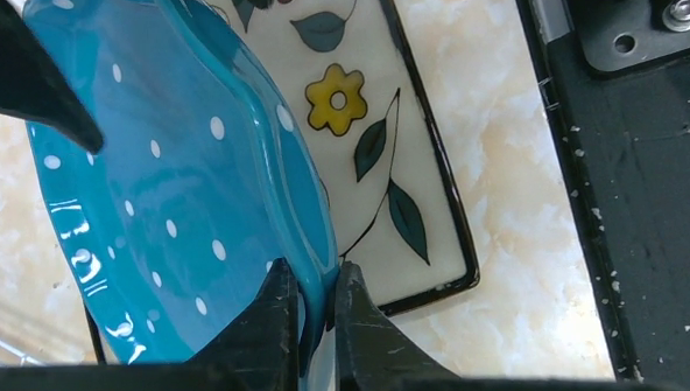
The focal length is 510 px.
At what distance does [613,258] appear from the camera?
0.668 feet

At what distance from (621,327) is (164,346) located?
0.19 meters

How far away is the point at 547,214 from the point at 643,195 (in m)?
0.04

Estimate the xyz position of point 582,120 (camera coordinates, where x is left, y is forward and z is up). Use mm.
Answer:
(-97, 214, 31)

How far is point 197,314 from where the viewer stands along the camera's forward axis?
20.3 centimetres

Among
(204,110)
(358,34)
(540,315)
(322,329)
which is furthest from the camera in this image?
(358,34)

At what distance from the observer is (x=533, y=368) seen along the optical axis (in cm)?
21.2

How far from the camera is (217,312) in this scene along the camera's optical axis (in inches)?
7.51

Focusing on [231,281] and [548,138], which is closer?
[231,281]

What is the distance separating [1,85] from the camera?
0.09 m

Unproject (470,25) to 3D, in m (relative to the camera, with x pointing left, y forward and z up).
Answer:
(-0.057, 0.235, 0.077)

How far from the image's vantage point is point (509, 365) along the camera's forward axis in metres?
0.21

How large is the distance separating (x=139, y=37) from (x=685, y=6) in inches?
7.86

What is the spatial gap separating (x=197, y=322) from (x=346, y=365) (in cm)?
14.5

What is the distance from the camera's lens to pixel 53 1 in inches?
7.15

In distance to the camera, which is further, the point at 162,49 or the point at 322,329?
the point at 162,49

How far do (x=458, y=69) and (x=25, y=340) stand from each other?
31.8 centimetres

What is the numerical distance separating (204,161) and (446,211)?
0.10 meters

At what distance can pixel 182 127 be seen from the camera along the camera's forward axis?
0.579 feet

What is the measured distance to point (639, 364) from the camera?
0.20 meters

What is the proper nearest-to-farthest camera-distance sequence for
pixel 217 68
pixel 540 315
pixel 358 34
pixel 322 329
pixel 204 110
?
1. pixel 322 329
2. pixel 217 68
3. pixel 204 110
4. pixel 540 315
5. pixel 358 34

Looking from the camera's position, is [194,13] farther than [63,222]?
No

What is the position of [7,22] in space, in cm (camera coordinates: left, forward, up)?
(5.7, 8.2, 2.9)
